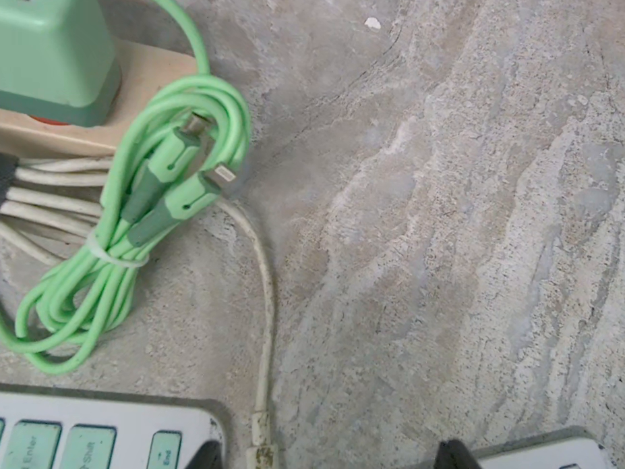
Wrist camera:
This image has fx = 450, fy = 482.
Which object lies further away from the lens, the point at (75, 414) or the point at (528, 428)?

The point at (528, 428).

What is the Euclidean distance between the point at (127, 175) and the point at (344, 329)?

9.9 centimetres.

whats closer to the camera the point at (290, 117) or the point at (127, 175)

The point at (127, 175).

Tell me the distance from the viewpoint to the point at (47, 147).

16.3 centimetres.

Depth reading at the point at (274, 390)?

17.3 centimetres.

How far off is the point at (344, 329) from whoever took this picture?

18.5 centimetres.

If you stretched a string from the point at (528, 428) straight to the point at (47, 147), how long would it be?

20.9 centimetres.

